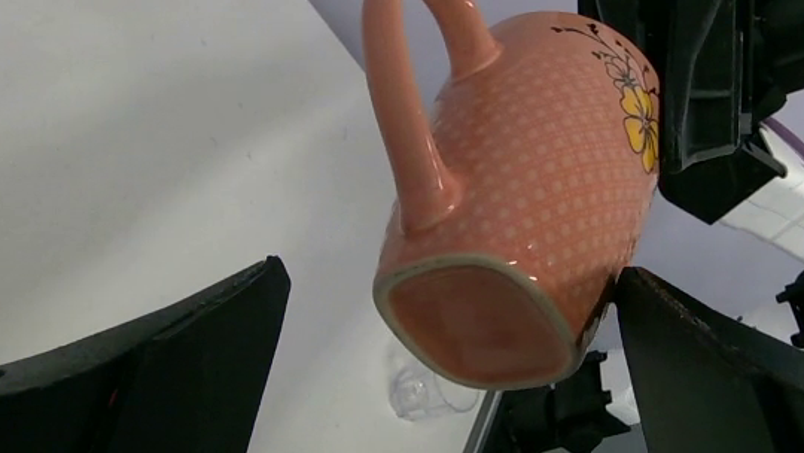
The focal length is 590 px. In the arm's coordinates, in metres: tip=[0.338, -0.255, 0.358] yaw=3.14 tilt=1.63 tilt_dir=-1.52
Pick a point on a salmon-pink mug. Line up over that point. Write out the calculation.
Salmon-pink mug: pixel (526, 181)
Spot straight below the gripper: (449, 275)
Offset right in the picture ~ -0.004 m
Offset up in the picture ~ 0.012 m
Picture right, in the arm's axes = (cos(yaw), sin(yaw)) = (cos(3.14), sin(3.14)) = (-1.000, 0.002)
Picture up, in the arm's axes = (-sin(yaw), cos(yaw)) = (-0.002, -1.000)
Move = offset right * picture right + offset up * picture up = -0.004 * (-1.000, 0.002) + 0.012 * (-0.002, -1.000) = (0.004, -0.012) m
Goal = tip + move = (0.338, -0.255) + (0.004, -0.012) = (0.342, -0.267) m
Length of the move = sqrt(0.004**2 + (-0.012)**2) = 0.013 m
Already lined up (within 0.02 m)? 0.013 < 0.02, so yes
